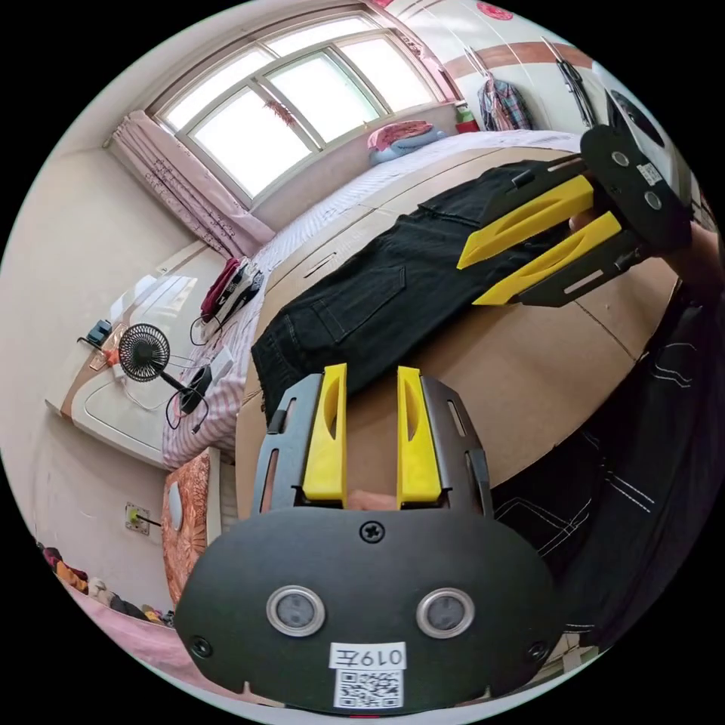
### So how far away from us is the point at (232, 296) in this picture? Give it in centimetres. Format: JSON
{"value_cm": 108.8}

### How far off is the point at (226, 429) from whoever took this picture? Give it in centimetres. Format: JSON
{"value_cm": 62.6}

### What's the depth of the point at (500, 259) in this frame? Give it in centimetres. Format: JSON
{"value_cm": 24.9}

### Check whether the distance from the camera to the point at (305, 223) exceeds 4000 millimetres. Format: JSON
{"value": false}

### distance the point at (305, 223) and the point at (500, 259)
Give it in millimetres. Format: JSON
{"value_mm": 1993}

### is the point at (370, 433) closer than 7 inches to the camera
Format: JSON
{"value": false}

